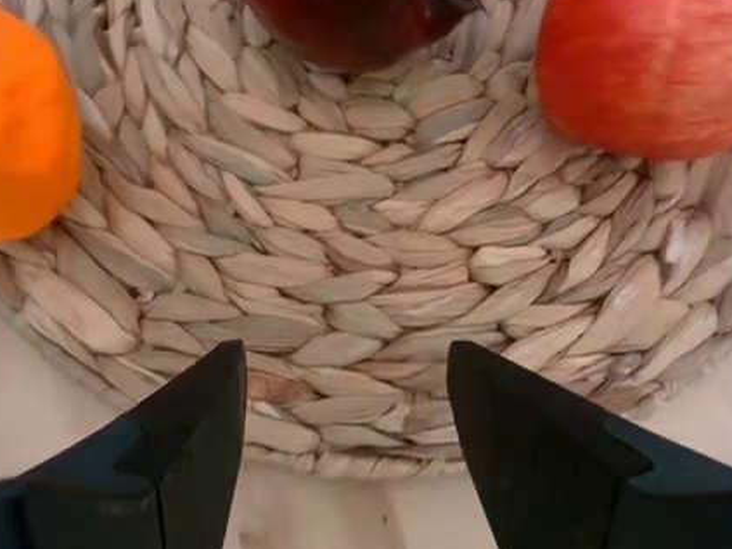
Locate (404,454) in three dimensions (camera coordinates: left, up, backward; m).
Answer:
(-0.011, -0.056, -0.178)

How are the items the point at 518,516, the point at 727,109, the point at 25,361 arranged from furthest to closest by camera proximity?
the point at 25,361 → the point at 727,109 → the point at 518,516

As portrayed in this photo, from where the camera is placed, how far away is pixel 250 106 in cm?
20.2

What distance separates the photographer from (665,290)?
7.77 inches

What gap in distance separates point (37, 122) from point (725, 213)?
222mm

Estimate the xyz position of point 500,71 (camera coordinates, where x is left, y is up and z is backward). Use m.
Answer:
(-0.050, 0.076, -0.214)

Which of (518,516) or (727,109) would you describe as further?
(727,109)

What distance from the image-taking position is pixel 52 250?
181 mm

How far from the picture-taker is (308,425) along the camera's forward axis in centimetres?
17.8

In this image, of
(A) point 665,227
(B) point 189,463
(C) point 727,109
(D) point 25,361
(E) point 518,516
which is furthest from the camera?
(A) point 665,227

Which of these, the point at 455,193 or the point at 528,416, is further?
the point at 455,193

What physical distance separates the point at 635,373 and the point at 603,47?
0.10m

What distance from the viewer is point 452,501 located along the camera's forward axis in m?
0.18

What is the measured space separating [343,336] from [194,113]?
0.321 ft

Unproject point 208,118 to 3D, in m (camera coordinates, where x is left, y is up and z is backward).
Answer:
(0.058, 0.058, -0.201)

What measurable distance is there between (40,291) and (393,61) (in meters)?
0.14

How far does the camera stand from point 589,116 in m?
0.17

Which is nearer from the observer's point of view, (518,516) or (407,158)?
(518,516)

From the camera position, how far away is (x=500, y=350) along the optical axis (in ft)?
0.63

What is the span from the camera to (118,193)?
18.8 centimetres

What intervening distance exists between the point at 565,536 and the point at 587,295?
5.15 inches

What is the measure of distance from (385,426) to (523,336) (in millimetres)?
54

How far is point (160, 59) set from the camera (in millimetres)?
202
